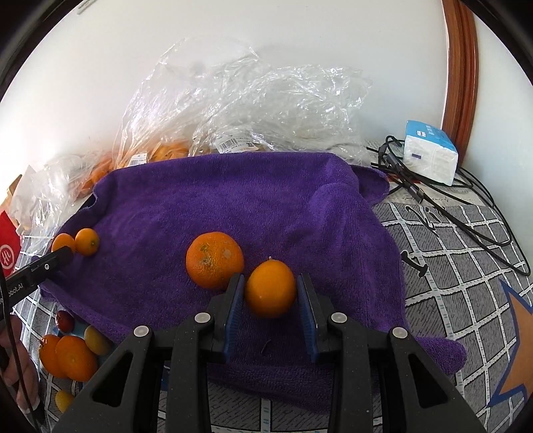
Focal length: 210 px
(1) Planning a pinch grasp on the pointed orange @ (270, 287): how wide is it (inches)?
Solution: 1.1 in, roughly.
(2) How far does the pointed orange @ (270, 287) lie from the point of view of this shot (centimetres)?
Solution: Around 10.4 cm.
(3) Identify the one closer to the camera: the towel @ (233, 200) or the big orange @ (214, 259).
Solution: I'd say the big orange.
